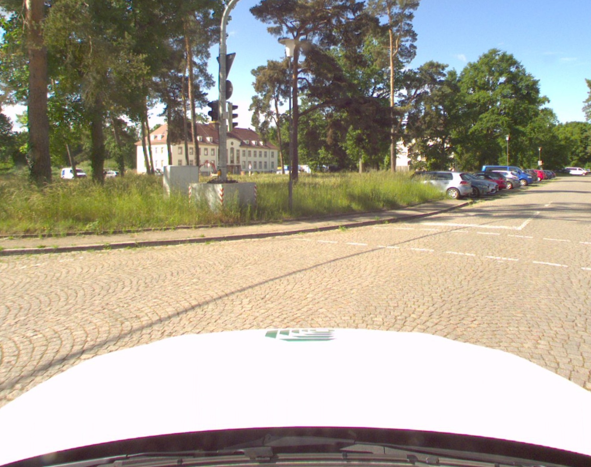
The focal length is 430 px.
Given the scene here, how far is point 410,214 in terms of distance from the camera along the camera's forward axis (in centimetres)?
1423

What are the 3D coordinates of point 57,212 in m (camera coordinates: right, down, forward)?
(-5.85, -0.53, 10.55)

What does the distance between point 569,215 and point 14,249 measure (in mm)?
15418

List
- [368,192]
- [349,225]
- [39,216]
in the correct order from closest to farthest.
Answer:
1. [39,216]
2. [349,225]
3. [368,192]

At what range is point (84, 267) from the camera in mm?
6922

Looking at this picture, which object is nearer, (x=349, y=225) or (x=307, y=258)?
(x=307, y=258)

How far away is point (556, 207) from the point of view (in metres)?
16.6

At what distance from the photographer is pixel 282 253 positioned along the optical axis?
7.97 meters

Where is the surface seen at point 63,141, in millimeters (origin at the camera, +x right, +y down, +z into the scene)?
(-12105, -4780, 21857)

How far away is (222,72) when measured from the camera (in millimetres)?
12157

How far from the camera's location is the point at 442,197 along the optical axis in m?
20.5

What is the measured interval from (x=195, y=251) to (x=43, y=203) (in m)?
4.77

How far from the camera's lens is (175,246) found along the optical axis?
9.08m

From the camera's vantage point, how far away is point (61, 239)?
960cm

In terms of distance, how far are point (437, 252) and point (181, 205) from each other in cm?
699

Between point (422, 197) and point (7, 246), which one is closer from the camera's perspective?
point (7, 246)

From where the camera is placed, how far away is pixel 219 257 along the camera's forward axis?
302 inches

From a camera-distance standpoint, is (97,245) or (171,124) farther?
(171,124)

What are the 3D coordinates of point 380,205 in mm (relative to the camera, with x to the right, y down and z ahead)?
(3055, -1033, 15510)

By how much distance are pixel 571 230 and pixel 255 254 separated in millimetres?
8041

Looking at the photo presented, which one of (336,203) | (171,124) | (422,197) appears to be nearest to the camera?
(336,203)

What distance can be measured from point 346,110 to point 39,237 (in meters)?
20.3

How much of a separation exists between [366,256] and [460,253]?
1.69 metres
